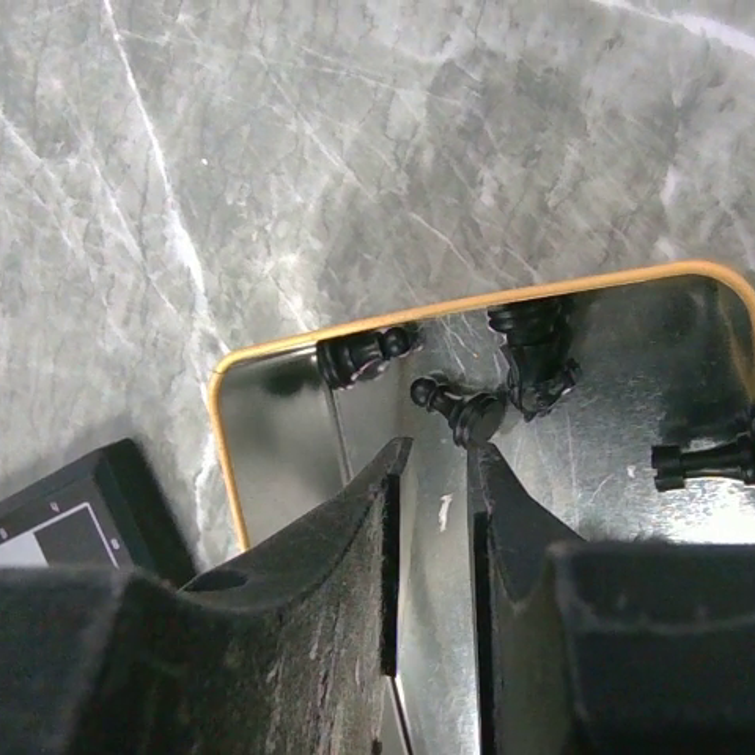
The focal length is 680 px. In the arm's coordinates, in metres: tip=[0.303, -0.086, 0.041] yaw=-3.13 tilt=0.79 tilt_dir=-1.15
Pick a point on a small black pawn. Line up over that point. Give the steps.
Small black pawn: at (475, 412)
Where the gripper would land: (490, 428)
Error right in the picture ≈ -0.004 m
Error up in the picture ≈ 0.004 m
Picture right, in the arm's axes = (cos(yaw), sin(yaw)) = (cos(-3.13), sin(-3.13)) = (-1.000, -0.012)
Picture up, in the arm's axes = (-sin(yaw), cos(yaw)) = (0.012, -1.000)
Move = error right × picture right + error up × picture up = -0.004 × (-1.000, -0.012) + 0.004 × (0.012, -1.000) = (0.004, -0.004) m
Goal = tip + move = (0.303, -0.086) + (0.004, -0.004) = (0.307, -0.090) m
Distance to move = √(0.004² + (-0.004)²) = 0.006 m
Lined up before moving (within 0.02 m)? 0.006 < 0.02, so yes
